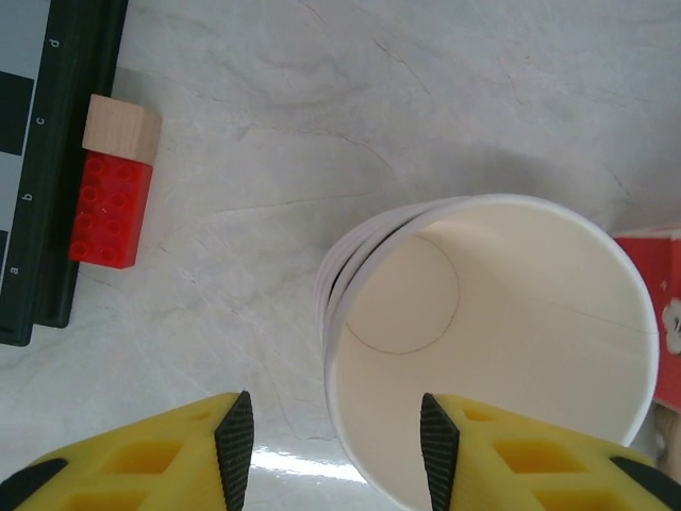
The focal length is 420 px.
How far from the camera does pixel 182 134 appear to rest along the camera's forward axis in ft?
0.851

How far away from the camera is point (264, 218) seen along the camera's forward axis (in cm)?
26.9

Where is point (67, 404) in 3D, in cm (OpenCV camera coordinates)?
(-17.2, 9.5, 26.6)

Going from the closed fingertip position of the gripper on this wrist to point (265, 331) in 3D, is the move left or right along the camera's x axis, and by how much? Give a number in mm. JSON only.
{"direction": "left", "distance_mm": 46}

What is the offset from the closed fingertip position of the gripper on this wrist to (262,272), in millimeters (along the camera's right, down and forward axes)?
(-48, -25, 179)

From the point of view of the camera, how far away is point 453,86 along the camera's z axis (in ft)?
0.898

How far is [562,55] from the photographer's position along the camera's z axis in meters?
0.279

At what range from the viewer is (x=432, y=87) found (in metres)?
0.272

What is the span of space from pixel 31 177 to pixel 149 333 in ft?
0.368

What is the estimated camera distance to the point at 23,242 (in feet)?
0.711

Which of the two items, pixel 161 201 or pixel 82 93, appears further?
pixel 161 201

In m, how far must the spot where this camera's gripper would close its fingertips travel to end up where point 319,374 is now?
0.194

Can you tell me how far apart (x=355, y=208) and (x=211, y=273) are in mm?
103

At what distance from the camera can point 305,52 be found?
26.3cm

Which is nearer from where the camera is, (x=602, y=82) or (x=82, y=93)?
(x=82, y=93)

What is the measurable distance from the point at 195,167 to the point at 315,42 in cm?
11.0

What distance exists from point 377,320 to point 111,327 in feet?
0.556

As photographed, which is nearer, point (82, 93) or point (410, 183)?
point (82, 93)

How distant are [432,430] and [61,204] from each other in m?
0.228

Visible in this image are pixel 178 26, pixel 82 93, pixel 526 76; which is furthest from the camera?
pixel 526 76

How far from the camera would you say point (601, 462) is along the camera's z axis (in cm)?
6.3

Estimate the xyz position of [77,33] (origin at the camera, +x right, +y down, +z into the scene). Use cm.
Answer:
(-13.2, -11.5, 21.2)

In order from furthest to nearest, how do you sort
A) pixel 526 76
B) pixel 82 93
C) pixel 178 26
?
pixel 526 76 → pixel 178 26 → pixel 82 93

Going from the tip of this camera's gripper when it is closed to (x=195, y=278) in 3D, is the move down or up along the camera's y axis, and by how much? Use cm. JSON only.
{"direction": "up", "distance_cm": 2.1}

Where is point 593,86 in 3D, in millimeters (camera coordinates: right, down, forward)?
(177, -117, 283)

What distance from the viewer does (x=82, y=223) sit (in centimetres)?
23.7

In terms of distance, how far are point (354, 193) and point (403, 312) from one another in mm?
83
